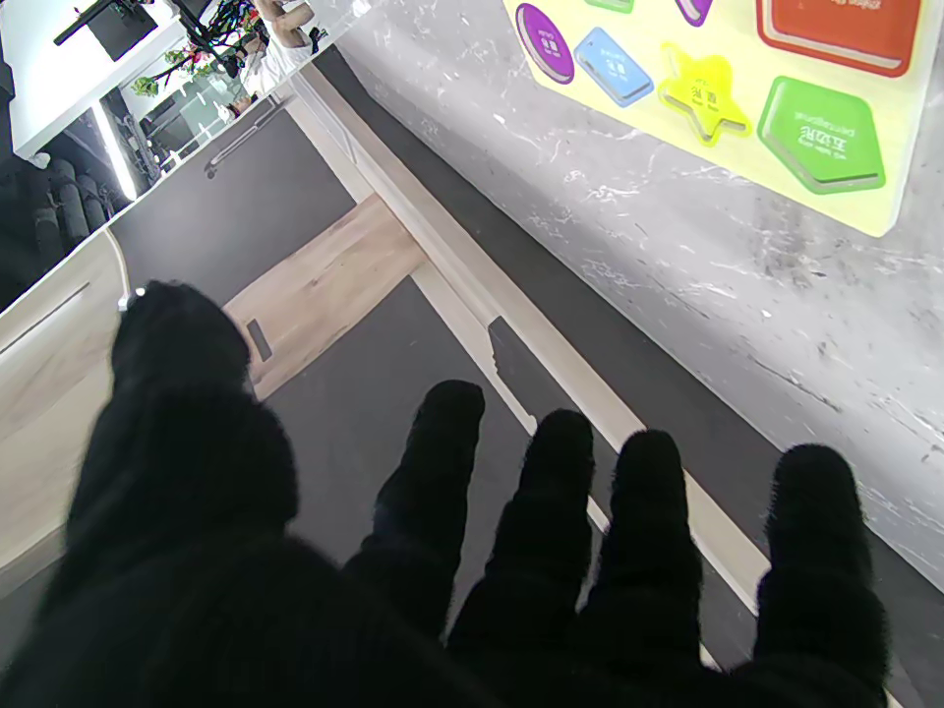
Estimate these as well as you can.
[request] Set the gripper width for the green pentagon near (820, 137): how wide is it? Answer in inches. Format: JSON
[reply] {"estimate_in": 1.8}
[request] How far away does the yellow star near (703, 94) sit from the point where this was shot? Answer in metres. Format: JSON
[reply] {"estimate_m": 0.222}
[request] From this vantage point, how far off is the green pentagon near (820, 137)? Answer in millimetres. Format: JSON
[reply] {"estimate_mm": 187}
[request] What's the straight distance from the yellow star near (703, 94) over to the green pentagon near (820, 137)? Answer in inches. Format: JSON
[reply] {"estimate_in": 2.1}
